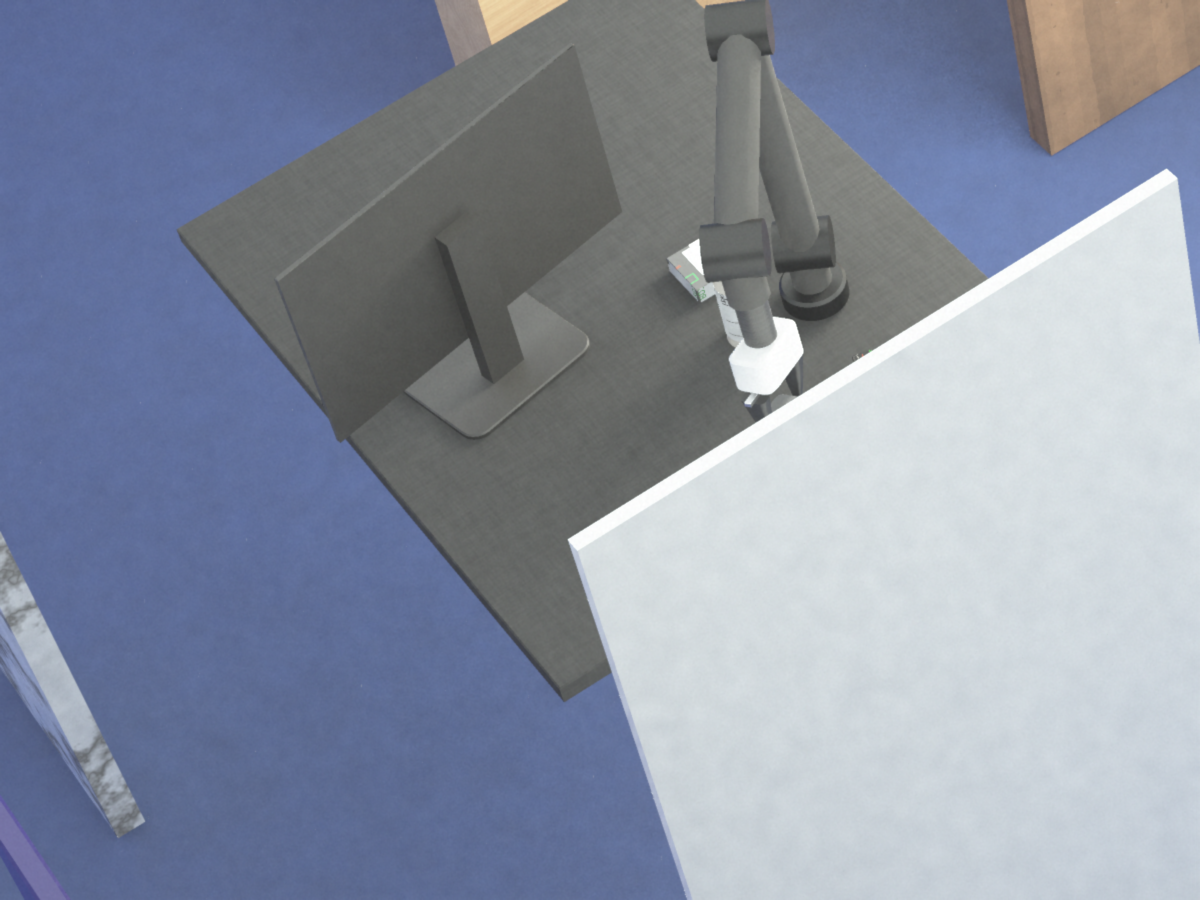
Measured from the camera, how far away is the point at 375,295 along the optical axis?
5.08m

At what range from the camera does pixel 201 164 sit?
6911 millimetres

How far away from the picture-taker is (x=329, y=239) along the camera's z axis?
4971 mm

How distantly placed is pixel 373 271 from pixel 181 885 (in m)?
1.27

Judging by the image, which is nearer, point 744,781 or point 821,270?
point 744,781

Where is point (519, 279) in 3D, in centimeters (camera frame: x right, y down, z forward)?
(-10.5, -22.3, 526.1)

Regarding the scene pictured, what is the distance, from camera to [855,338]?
5.22 m

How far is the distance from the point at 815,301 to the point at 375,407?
589mm

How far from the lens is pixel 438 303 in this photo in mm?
5172

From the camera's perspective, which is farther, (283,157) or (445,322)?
(283,157)

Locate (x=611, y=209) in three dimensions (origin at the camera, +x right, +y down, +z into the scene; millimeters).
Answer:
(15, -319, 5322)

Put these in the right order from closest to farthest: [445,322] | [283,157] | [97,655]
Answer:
[445,322], [97,655], [283,157]

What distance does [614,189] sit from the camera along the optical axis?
530.6cm

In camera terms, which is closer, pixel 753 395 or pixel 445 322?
pixel 753 395

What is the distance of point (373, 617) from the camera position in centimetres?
617.8

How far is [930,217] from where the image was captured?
6.48 meters

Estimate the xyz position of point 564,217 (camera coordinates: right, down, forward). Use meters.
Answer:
(-0.047, -0.305, 5.263)

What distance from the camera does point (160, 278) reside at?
6.75m

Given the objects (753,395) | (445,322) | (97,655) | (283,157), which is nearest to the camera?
(753,395)

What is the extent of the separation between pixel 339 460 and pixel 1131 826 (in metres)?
1.64

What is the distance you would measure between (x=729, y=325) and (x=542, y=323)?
0.890 ft

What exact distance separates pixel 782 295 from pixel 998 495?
64.1cm

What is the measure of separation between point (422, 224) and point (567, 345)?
0.33 meters
